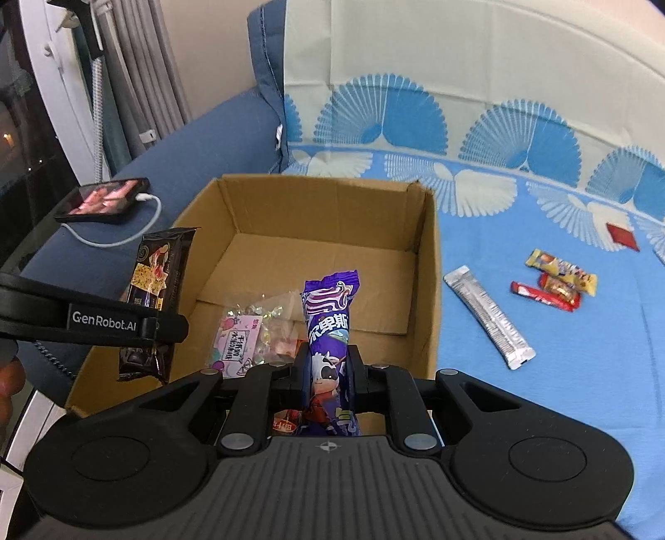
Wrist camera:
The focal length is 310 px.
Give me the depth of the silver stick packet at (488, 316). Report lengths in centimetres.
about 35.2 centimetres
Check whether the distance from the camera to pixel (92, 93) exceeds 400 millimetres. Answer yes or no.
yes
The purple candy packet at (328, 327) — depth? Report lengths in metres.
about 0.141 metres
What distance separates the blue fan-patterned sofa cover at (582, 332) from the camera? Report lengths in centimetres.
about 31.5 centimetres
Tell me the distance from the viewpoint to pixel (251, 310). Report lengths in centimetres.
about 34.6 centimetres
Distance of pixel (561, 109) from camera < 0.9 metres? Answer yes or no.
yes
